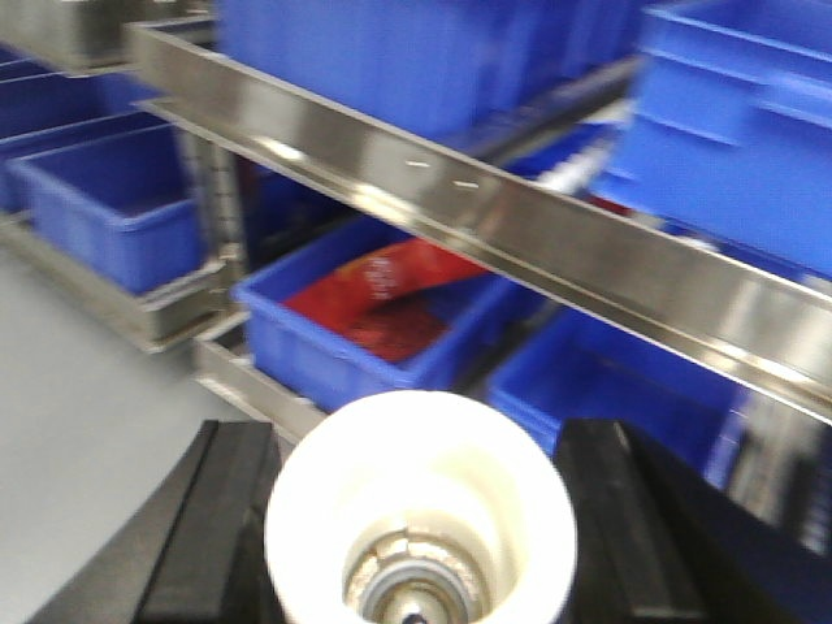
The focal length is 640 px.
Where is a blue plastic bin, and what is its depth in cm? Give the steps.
Pixel: (117, 194)
Edge pixels: (41, 237), (185, 195)
Apparent size = sqrt((185 - 41)^2 + (237 - 195)^2) = 150 px
Actual size ≈ 35.1 cm
Depth = focal length * actual size / apparent size = 640 * 35.1 / 150 = 149.8 cm
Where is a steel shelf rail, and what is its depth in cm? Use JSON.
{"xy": [758, 328], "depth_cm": 52.4}
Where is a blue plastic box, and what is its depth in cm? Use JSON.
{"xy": [723, 155], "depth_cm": 51.6}
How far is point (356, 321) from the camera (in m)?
1.28
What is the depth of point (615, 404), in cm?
101.2
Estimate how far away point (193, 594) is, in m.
0.07
